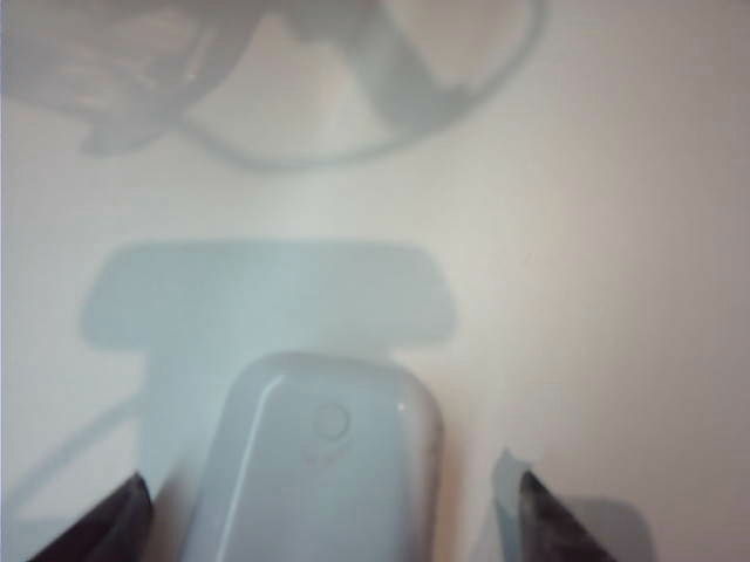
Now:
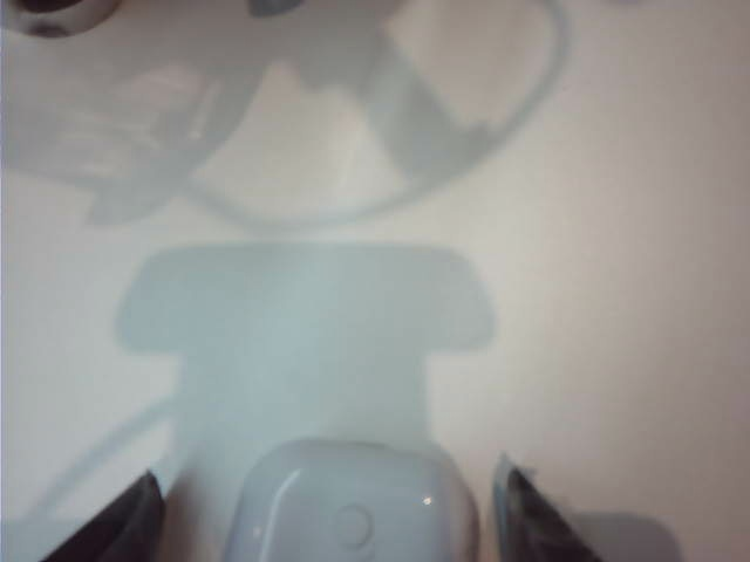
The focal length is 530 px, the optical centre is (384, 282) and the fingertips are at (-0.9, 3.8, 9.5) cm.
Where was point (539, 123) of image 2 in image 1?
[514, 92]
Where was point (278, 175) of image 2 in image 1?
[268, 121]
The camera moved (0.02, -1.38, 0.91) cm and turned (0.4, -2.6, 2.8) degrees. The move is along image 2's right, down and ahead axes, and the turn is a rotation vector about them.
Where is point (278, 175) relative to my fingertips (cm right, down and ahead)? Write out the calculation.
In image 1: (268, 121)
Lens distortion: small
With the camera's turn undone = (268, 121) rotated by (-0.4, 2.6, -2.8) degrees = (286, 132)
Shift in y = 132 - 175 = -43 px
Pixels from centre = 132 - 282 = -150 px
Depth = (focal length × move down - pixels from centre × move ahead) / shift = (530 × (-1.38) - (-150) × 0.91) / (-43) = (-731.4 - (-136.5)) / (-43) = -594.9 / (-43) = 13.8 cm
Right of the camera = (x - centre x) × depth / focal length = (278 - 384) × 13.8 / 530 = -2.8 cm
Down from the camera = (y - centre y) × depth / focal length = (175 - 282) × 13.8 / 530 = -2.8 cm
From the fingertips = (right, down, depth) - fingertips = (-2.8, -2.8, 13.8) - (-0.9, 3.8, 9.5) = (-1.9, -6.6, 4.3) cm
Between the fingers? no
